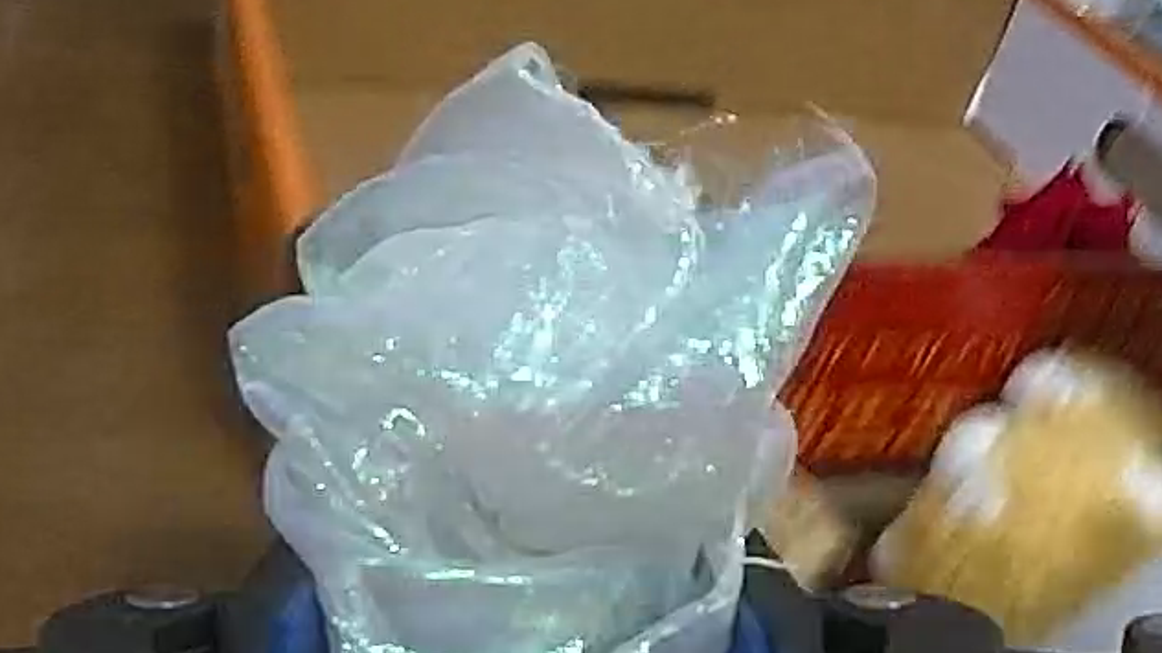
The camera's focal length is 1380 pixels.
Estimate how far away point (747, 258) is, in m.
0.132
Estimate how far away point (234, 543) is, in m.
0.287
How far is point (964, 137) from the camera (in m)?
0.570
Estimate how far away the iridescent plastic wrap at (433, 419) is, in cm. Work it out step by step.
True span ≈ 5.2 cm
Edge pixels: (238, 371), (754, 499)
Span in the image = √((754 - 238)² + (499 - 371)²) = 532 px
Depth = focal length × true span / span in the image = 1380 × 5.2 / 532 = 13.5 cm
